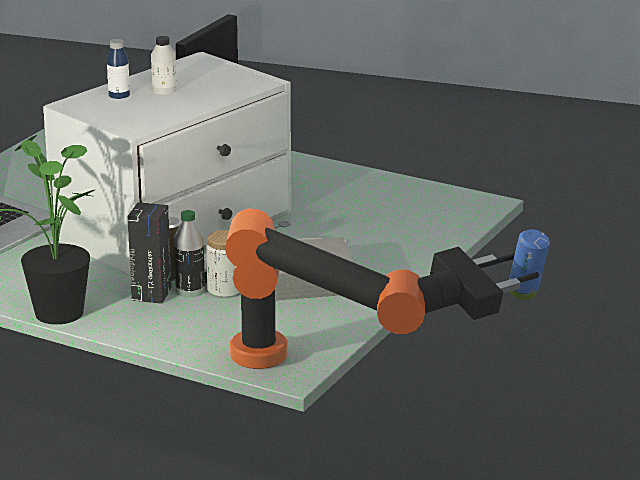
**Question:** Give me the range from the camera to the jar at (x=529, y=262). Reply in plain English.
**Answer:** Estimated at 379cm.

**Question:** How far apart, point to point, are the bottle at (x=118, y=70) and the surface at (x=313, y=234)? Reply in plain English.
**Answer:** They're about 58cm apart.

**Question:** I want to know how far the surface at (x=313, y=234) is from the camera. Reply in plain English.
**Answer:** Approximately 448cm.

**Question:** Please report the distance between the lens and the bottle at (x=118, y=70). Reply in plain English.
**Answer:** I'd say 434cm.

